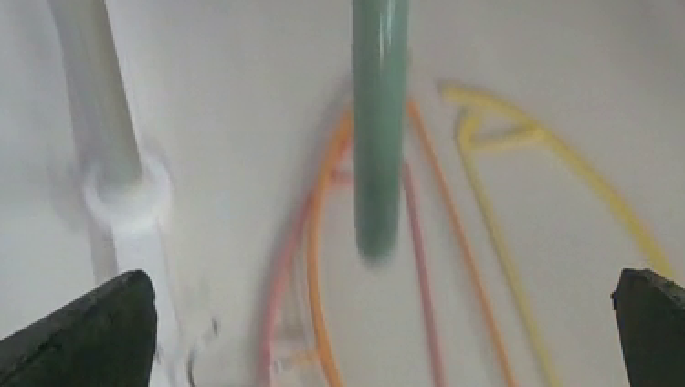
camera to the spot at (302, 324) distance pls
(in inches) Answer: The camera is 20.5 in from the spot at (302, 324).
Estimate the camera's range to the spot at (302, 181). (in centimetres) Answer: Depth: 56.5 cm.
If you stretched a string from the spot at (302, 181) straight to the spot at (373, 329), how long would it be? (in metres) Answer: Best guess: 0.118 m.
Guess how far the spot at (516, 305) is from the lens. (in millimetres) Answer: Depth: 534 mm.
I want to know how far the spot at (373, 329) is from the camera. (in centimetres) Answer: The camera is 52.2 cm from the spot at (373, 329).
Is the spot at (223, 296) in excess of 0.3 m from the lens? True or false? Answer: true
